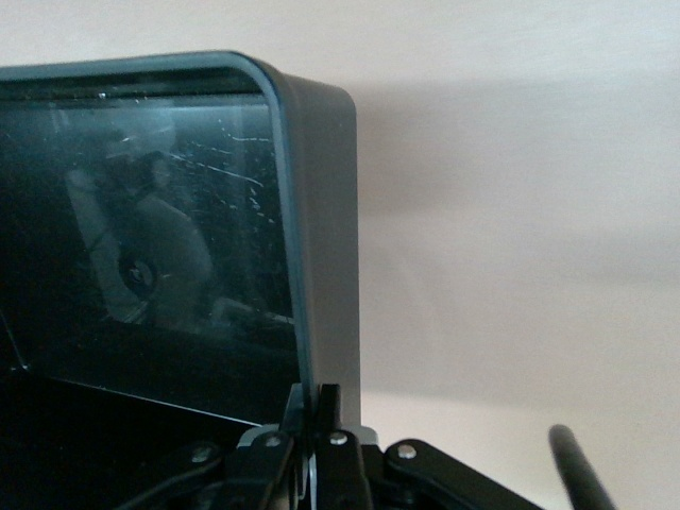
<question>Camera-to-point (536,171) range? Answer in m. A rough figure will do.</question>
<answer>0.29 meters, roughly.</answer>
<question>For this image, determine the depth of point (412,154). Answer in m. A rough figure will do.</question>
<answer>The depth is 0.30 meters.</answer>
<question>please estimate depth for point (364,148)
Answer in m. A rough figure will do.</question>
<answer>Its depth is about 0.30 meters.</answer>
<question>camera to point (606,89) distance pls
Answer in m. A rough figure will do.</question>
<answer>Point (606,89) sits about 0.26 meters away.</answer>
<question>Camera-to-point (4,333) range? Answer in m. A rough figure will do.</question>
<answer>I'd say 0.31 meters.</answer>
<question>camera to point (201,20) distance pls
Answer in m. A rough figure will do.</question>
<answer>Its depth is about 0.29 meters.</answer>
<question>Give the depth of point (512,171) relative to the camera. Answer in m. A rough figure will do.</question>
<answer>The camera is 0.29 meters from point (512,171).</answer>
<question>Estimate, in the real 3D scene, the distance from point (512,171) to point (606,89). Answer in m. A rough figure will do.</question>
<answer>The distance is about 0.07 meters.</answer>
